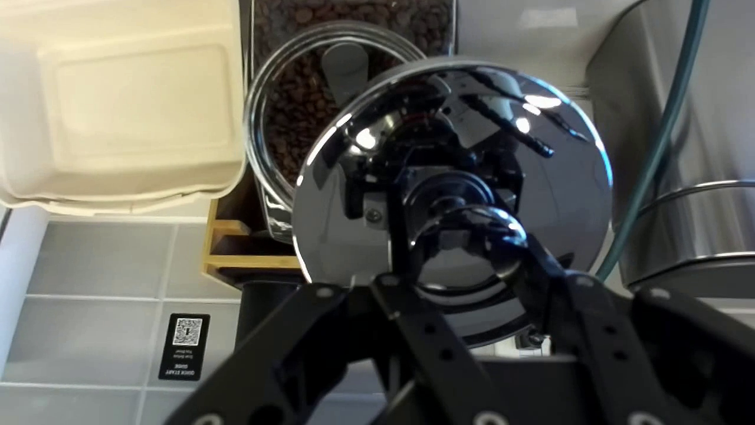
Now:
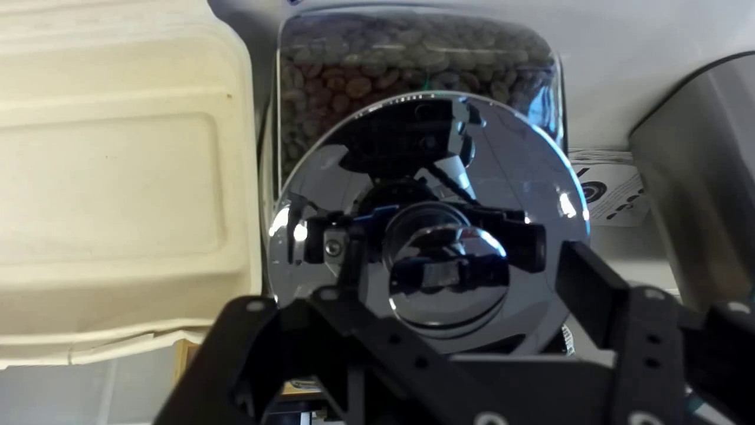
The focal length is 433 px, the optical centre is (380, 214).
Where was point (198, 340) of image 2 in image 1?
[208, 198]
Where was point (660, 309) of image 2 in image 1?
on the gripper
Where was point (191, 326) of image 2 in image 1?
[205, 189]
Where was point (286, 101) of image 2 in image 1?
[257, 25]
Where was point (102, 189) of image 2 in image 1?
[152, 101]
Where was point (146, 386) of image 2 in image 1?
[193, 273]
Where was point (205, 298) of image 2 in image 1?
[216, 174]
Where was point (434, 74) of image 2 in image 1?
[356, 6]
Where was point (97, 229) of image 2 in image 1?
[148, 129]
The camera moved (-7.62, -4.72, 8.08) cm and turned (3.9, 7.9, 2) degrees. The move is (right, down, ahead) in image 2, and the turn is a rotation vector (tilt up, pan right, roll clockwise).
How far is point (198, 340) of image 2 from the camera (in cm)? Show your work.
Same point in image 1: (208, 198)
Lens distortion: small
With the camera's turn undone = (208, 198) rotated by (-3.9, -7.9, -2) degrees = (134, 235)
Parallax in y = 235 - 340 = -105 px
Pixels from centre = 235 - 214 = 21 px
Depth = (focal length * move down - pixels from centre * move ahead) / parallax = (433 * (-4.72) - 21 * 8.08) / (-105) = (-2043.76 - 169.68) / (-105) = -2213.44 / (-105) = 21.1 cm
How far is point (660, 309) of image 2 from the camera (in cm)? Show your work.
Same point in image 1: it moves with the camera, so can't triangulate
Depth: about 11.1 cm
